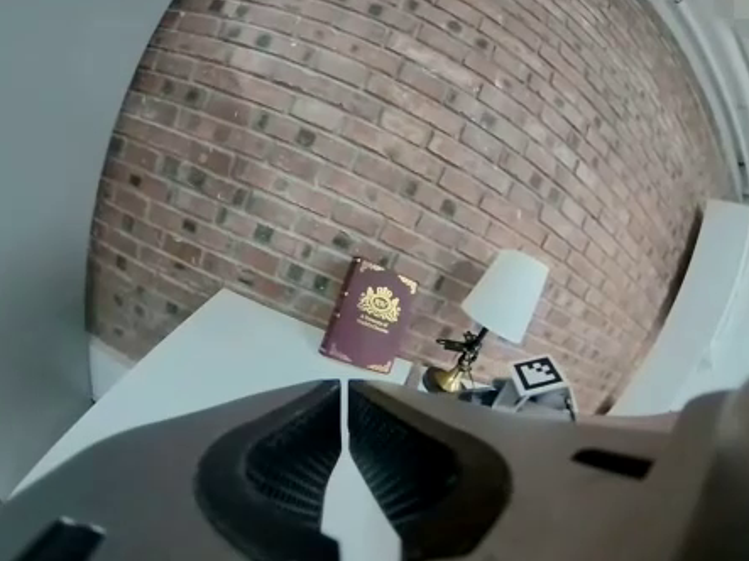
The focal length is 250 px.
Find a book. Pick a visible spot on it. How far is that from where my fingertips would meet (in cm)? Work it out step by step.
Where the fingertips would meet: pixel (356, 368), depth ≈ 11.0 cm
Book: pixel (372, 315), depth ≈ 53.3 cm
Ahead = object depth − fingertip depth = 53.3 − 11.0 = 42.3 cm
Right of the fingertips ≈ 6.5 cm
Down from the fingertips ≈ 8.3 cm
Distance = √(ahead² + right² + down²) = √(42.3² + 6.5² + 8.3²) = 43.6 cm
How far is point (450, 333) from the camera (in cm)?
65.1
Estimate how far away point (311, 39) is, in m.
0.470
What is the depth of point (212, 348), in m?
0.403
